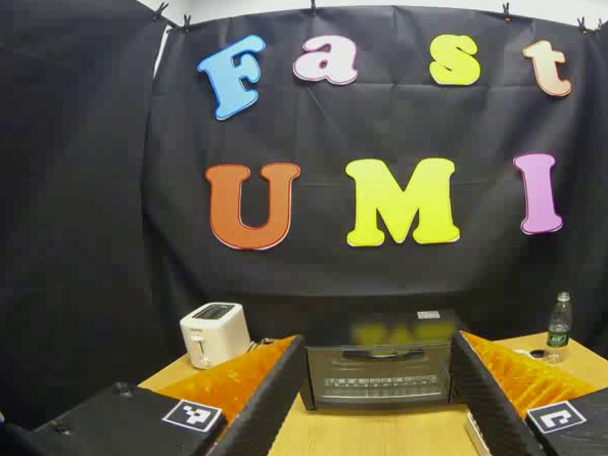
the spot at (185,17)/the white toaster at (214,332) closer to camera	white toaster at (214,332)
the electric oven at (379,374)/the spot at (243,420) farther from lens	electric oven at (379,374)
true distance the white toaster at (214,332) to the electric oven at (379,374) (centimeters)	37.5
